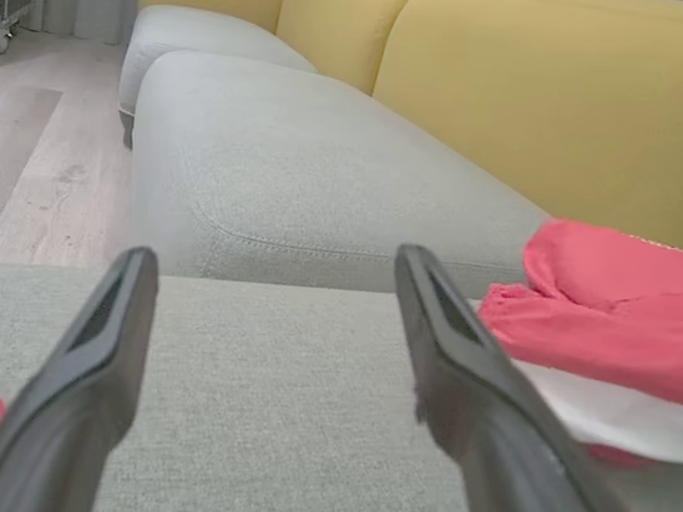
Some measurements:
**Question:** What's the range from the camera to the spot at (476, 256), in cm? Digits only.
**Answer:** 68.8

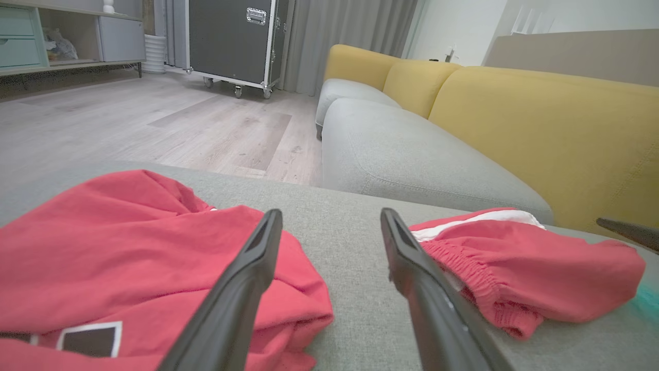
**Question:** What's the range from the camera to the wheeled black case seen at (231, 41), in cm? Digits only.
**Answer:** 208.3

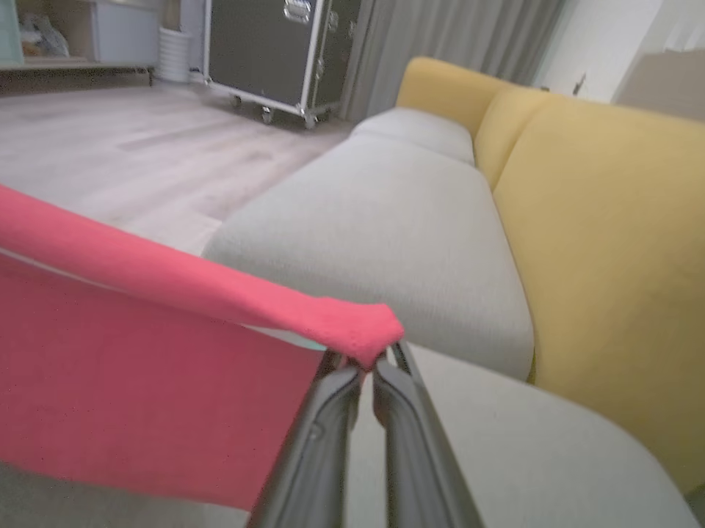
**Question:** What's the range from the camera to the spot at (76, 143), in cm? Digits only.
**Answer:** 154.6

